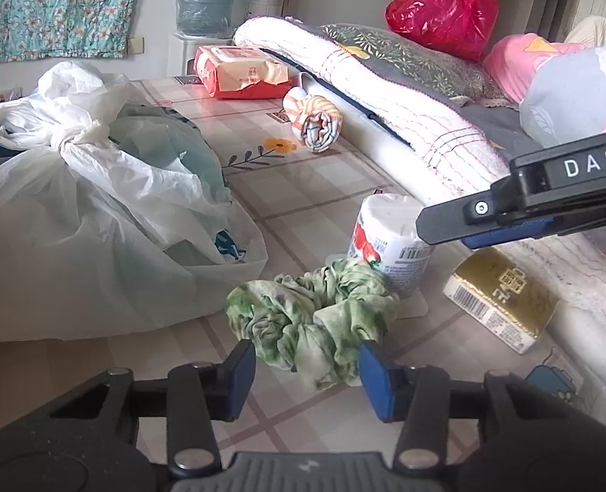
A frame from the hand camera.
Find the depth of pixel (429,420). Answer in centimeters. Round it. about 7 centimeters
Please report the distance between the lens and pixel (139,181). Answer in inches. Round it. about 7 inches
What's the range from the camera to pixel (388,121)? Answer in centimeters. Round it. about 43 centimeters
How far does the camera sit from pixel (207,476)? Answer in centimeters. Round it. about 6 centimeters
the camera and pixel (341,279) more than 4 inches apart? yes
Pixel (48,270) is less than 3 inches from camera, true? no
